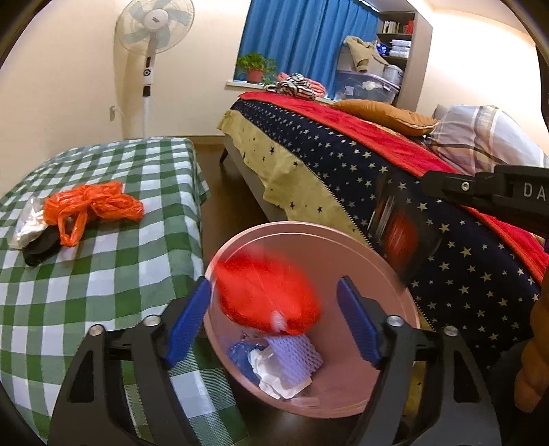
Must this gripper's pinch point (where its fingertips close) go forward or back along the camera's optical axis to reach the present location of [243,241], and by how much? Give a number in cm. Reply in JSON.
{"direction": "forward", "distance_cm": 12.4}

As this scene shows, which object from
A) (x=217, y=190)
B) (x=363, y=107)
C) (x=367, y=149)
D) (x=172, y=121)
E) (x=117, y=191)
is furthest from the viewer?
(x=172, y=121)

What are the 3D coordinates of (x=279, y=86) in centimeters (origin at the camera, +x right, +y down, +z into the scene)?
(2.3, -63.5, 82.9)

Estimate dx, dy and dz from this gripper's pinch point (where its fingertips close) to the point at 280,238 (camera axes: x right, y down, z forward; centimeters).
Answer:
(0.8, -1.4, 16.4)

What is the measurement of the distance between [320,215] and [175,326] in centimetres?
33.5

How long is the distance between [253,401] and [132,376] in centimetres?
9.1

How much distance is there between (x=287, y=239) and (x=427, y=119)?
1.03 meters

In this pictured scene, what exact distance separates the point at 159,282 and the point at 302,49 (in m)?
2.50

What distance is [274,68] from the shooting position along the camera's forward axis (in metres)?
1.52

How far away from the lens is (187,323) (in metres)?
0.08

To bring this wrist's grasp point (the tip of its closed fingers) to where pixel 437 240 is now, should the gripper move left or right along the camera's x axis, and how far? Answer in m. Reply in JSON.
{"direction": "right", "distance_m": 0.195}

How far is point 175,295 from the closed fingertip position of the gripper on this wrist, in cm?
8.6

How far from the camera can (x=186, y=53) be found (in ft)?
3.18

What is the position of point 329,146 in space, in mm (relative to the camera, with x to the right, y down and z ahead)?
(99, -141, 355)

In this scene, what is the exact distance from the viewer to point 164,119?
1210 mm

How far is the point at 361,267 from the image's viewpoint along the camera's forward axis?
290mm

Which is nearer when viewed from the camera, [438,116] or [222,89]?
[222,89]

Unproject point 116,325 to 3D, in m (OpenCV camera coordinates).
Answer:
(-0.125, 0.080, 0.119)

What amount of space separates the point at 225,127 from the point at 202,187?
0.62 m

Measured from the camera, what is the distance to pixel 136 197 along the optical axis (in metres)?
0.25

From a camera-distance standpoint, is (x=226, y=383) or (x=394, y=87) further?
(x=394, y=87)

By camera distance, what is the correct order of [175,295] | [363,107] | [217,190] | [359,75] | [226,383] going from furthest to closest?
[359,75] → [217,190] → [363,107] → [175,295] → [226,383]

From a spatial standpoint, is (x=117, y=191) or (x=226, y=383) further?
(x=117, y=191)

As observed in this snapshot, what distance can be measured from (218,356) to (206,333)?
0.83 inches

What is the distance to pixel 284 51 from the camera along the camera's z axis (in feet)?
5.47

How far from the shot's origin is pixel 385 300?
10.01 inches

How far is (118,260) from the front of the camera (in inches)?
6.65
